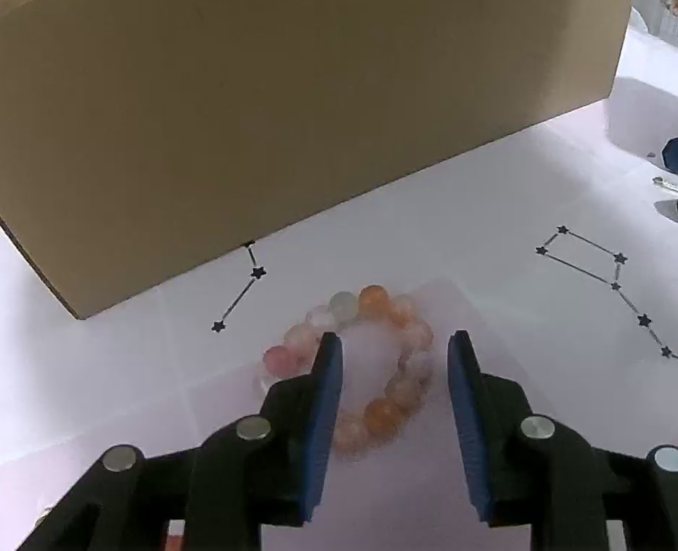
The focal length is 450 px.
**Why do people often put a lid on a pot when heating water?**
A lid keeps the heat in, so the water boils sooner.

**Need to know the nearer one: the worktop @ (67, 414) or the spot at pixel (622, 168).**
worktop @ (67, 414)

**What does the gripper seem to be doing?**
Reaching to pick up a beaded bracelet

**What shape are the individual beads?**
Small and round, like balls

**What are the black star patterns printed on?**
The black star patterns are on the white surface under the cardboard box.

